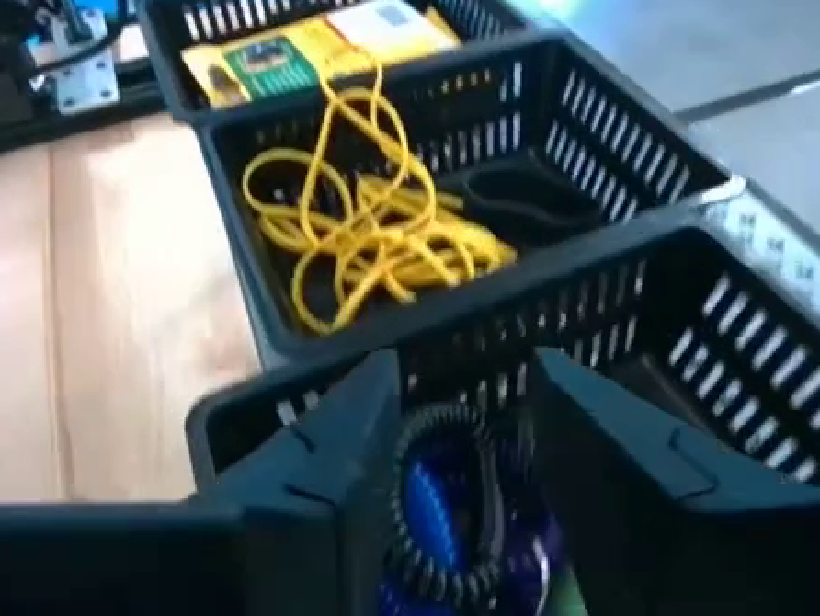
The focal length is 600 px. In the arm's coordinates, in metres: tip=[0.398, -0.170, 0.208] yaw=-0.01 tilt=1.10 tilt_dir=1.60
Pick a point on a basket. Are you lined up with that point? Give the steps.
Basket: pixel (208, 2)
Spot straight below the gripper: below the picture
Offset right in the picture ≈ -0.130 m
Offset up in the picture ≈ 0.273 m
Picture right, in the arm's axes = (cos(yaw), sin(yaw)) = (cos(-0.01), sin(-0.01)) = (1.000, -0.010)
Picture up, in the arm's axes = (-sin(yaw), cos(yaw)) = (0.010, 1.000)
Move = offset right × picture right + offset up × picture up = -0.130 × (1.000, -0.010) + 0.273 × (0.010, 1.000) = (-0.127, 0.274) m
Target = tip + move = (0.398, -0.170) + (-0.127, 0.274) = (0.271, 0.104) m
Distance to move = √((-0.127)² + 0.274²) = 0.302 m
Lined up (within 0.02 m)? 0.302 ≥ 0.02, so no
